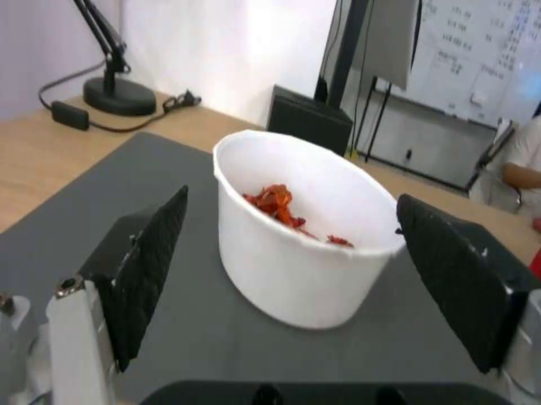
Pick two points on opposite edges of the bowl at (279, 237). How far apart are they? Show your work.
Actual span ≈ 22.0 cm
Opposite edges: (240, 291), (338, 156)
Span in the image = sqrt((338 - 240)^2 + (291 - 156)^2) = 167 px
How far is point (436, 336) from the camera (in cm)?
33.4
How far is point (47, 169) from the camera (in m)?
0.37
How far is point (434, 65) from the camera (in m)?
2.53
